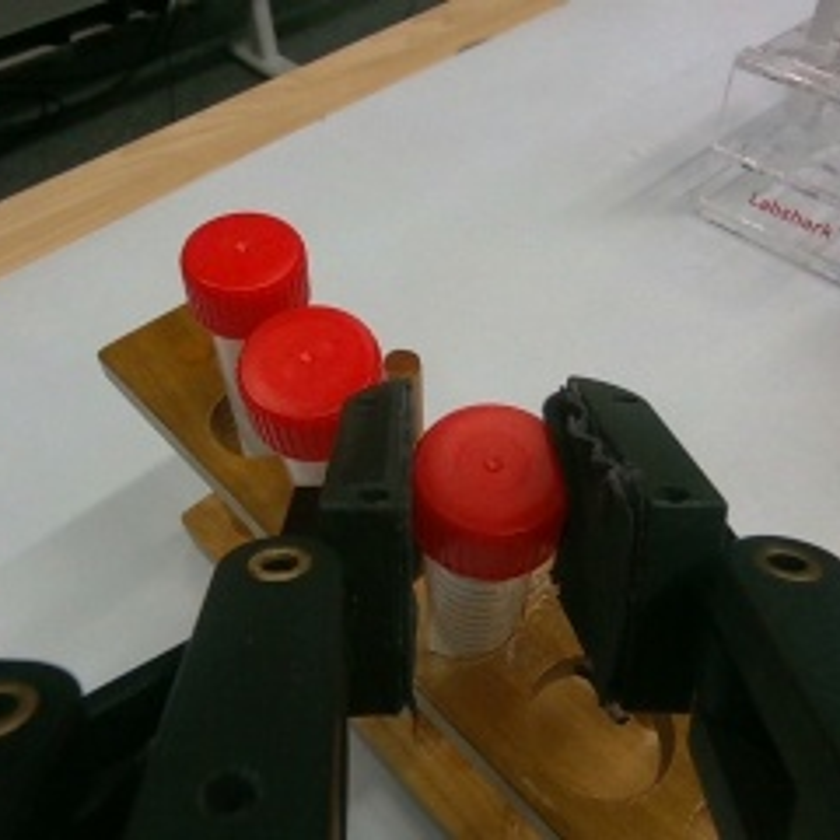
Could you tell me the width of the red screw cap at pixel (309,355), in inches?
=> About 0.5 in.
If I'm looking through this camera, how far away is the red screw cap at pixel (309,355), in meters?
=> Depth: 0.094 m.
